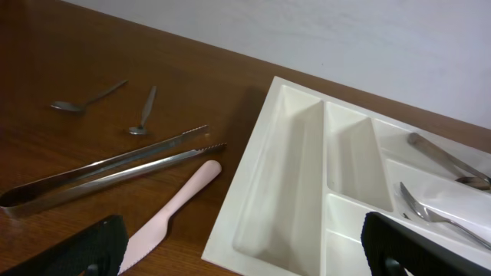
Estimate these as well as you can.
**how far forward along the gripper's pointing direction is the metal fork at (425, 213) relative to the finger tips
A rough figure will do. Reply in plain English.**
Around 0.19 meters to go.

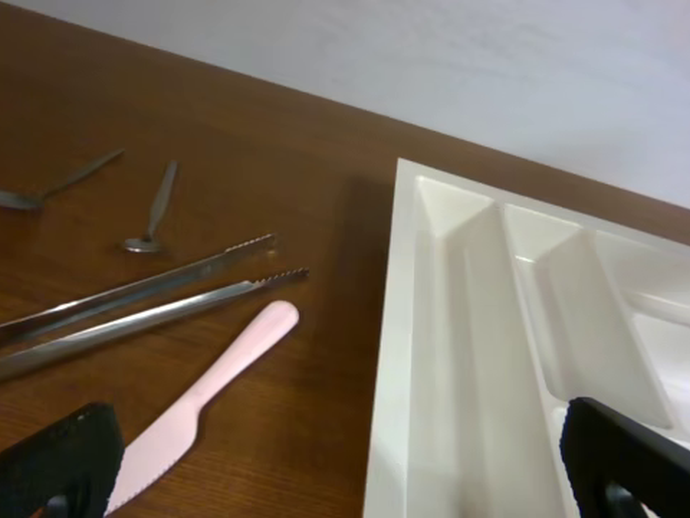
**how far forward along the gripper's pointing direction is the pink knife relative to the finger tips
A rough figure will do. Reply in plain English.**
Around 0.09 meters to go.

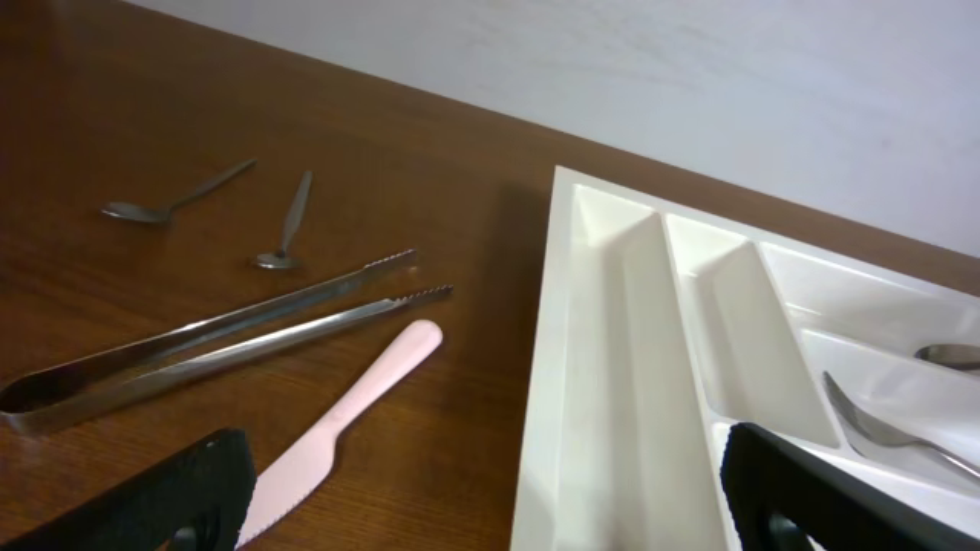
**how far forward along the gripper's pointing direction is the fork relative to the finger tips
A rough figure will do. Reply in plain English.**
Around 0.19 meters to go.

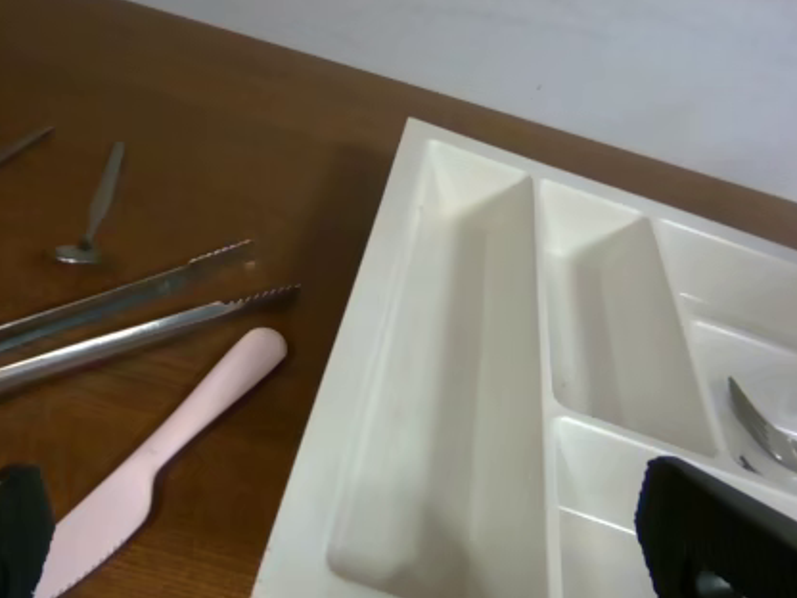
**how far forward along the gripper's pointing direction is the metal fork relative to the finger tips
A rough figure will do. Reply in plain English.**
Around 0.19 meters to go.

